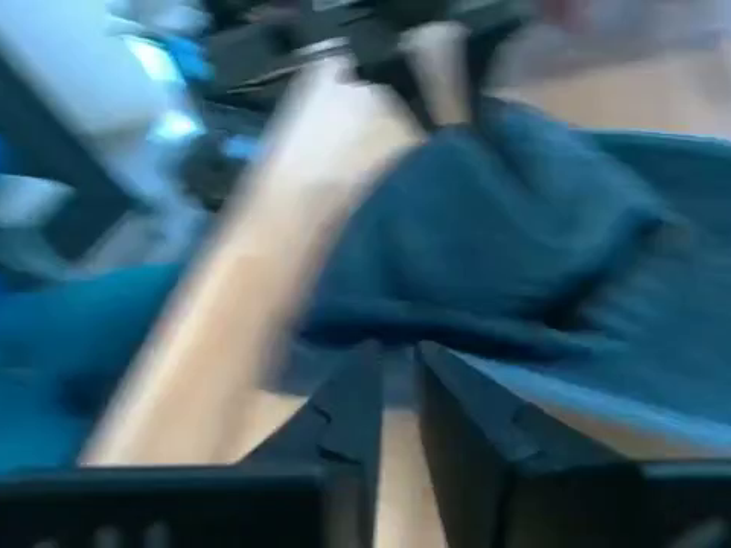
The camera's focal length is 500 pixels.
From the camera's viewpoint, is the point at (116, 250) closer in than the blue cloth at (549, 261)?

No.

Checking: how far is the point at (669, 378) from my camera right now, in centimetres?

18 cm.

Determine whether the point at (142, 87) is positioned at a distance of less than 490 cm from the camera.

Yes.

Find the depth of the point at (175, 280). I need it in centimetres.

71 cm.

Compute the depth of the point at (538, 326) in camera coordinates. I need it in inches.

8 in.

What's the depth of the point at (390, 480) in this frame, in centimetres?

20 cm.

